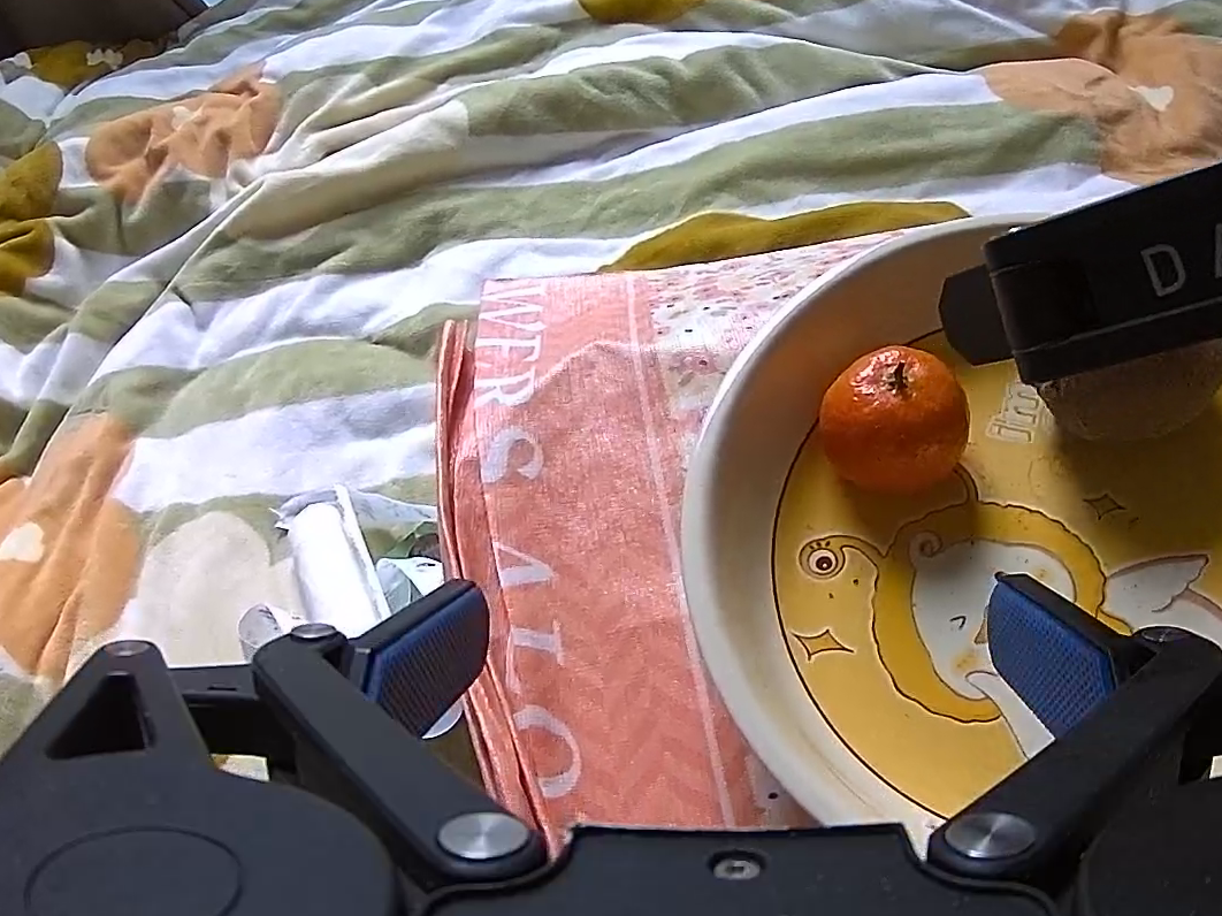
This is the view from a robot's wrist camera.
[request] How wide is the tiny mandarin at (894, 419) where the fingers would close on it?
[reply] 3.9 cm
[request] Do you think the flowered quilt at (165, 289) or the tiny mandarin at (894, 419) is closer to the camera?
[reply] the tiny mandarin
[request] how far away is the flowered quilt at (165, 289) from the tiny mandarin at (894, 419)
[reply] 71.7 cm
